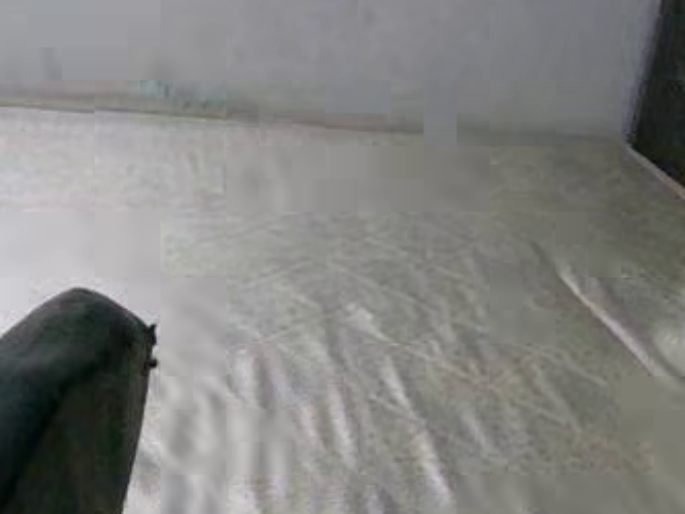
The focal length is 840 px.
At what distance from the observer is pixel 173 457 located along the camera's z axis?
66.5 cm

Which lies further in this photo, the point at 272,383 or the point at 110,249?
the point at 110,249

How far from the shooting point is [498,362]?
0.850m

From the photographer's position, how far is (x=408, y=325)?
2.934 feet

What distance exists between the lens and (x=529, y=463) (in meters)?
0.706

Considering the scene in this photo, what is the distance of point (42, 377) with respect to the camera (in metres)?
0.074

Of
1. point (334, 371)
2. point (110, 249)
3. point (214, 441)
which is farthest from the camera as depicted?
point (110, 249)

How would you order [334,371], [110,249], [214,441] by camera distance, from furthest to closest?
[110,249], [334,371], [214,441]

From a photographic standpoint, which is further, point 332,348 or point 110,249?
point 110,249

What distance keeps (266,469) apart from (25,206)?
1.869 ft

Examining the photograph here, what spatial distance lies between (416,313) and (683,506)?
344mm

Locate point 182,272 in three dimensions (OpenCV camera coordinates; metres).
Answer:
(-0.179, 0.019, 0.944)

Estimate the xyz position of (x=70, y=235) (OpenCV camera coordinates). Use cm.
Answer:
(-32.0, -2.4, 100.3)

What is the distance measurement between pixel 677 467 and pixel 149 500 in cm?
45.2

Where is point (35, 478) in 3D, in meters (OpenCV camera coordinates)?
(-0.024, 0.018, 0.067)

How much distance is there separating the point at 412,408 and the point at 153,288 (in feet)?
1.053

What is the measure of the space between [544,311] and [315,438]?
371 millimetres

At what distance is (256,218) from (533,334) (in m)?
0.396

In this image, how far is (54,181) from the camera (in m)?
1.142

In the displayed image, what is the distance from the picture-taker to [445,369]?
826 mm

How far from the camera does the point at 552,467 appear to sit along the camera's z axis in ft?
2.319

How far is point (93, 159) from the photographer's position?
1.236 metres
